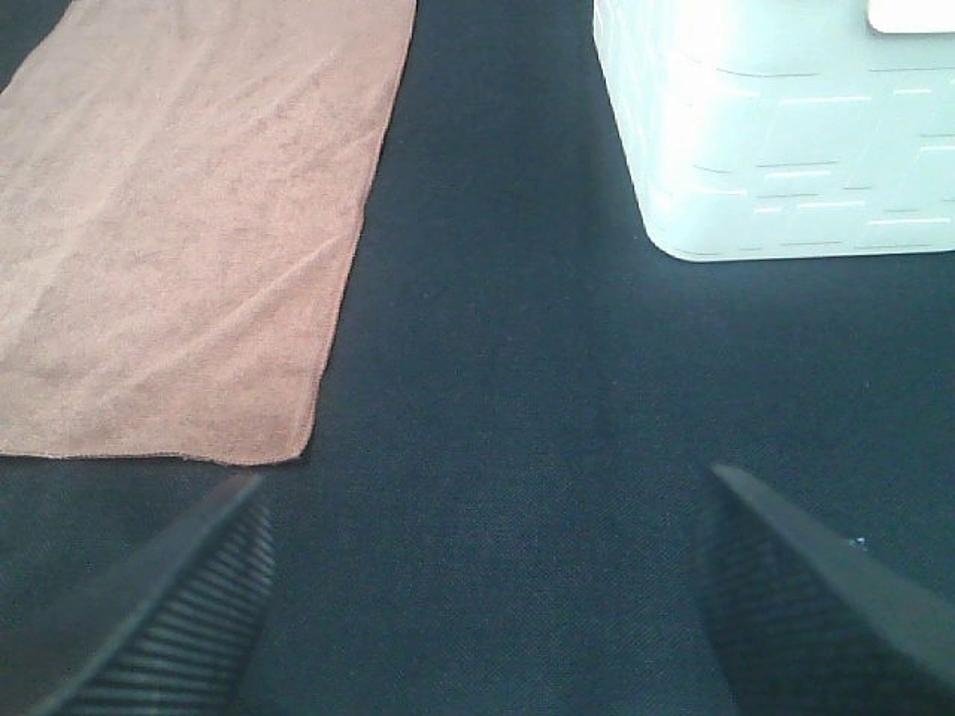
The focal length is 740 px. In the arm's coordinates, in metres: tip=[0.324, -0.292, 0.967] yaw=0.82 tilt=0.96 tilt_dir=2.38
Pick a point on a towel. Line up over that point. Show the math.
Towel: at (181, 224)
Spot straight below the gripper: below the picture
Offset right in the picture ≈ -0.182 m
Offset up in the picture ≈ 0.293 m
Picture right, in the arm's axes = (cos(yaw), sin(yaw)) = (cos(0.82), sin(0.82)) = (0.682, 0.731)
Picture up, in the arm's axes = (-sin(yaw), cos(yaw)) = (-0.731, 0.682)
Move = offset right × picture right + offset up × picture up = -0.182 × (0.682, 0.731) + 0.293 × (-0.731, 0.682) = (-0.338, 0.067) m
Target = tip + move = (0.324, -0.292) + (-0.338, 0.067) = (-0.014, -0.225) m
Distance to move = √((-0.338)² + 0.067²) = 0.345 m
Already lined up (within 0.02 m)? 0.345 ≥ 0.02, so no
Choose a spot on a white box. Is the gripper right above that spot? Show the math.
White box: at (776, 134)
Spot straight below the gripper: below the picture
Offset right in the picture ≈ 0.166 m
Offset up in the picture ≈ 0.269 m
Picture right, in the arm's axes = (cos(yaw), sin(yaw)) = (cos(0.82), sin(0.82)) = (0.682, 0.731)
Picture up, in the arm's axes = (-sin(yaw), cos(yaw)) = (-0.731, 0.682)
Move = offset right × picture right + offset up × picture up = 0.166 × (0.682, 0.731) + 0.269 × (-0.731, 0.682) = (-0.083, 0.305) m
Target = tip + move = (0.324, -0.292) + (-0.083, 0.305) = (0.241, 0.013) m
Distance to move = √((-0.083)² + 0.305²) = 0.316 m
Lined up (within 0.02 m)? 0.316 ≥ 0.02, so no
